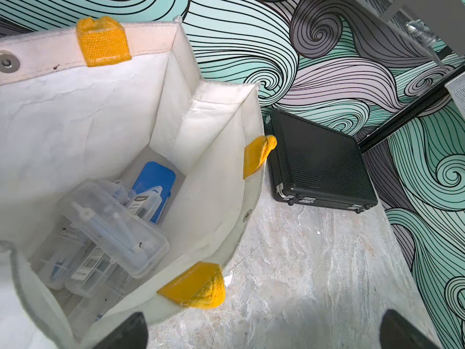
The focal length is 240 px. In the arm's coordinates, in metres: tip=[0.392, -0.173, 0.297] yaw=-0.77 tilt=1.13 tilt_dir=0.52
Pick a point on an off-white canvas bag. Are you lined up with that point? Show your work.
Off-white canvas bag: pixel (38, 112)
Going straight down, the gripper lands at: (149, 342)
Gap right in the picture ≈ -0.153 m
Gap up in the picture ≈ 0.154 m
Picture right, in the arm's axes = (cos(yaw), sin(yaw)) = (cos(-0.77), sin(-0.77)) = (0.718, -0.696)
Picture up, in the arm's axes = (-sin(yaw), cos(yaw)) = (0.696, 0.718)
Move = gap right · picture right + gap up · picture up = -0.153 · (0.718, -0.696) + 0.154 · (0.696, 0.718) = (-0.003, 0.217) m
Target = tip + move = (0.392, -0.173) + (-0.003, 0.217) = (0.389, 0.044) m
Length of the move = √((-0.003)² + 0.217²) = 0.217 m
Lined up (within 0.02 m)? 0.217 ≥ 0.02, so no
